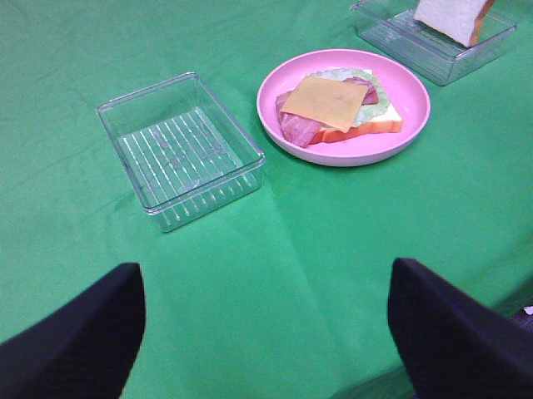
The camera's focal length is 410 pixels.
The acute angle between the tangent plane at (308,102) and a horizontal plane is 2°.
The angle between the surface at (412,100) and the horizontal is 47°.
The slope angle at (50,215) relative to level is 0°.
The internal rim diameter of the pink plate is 19.4 centimetres.
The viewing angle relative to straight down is 38°.
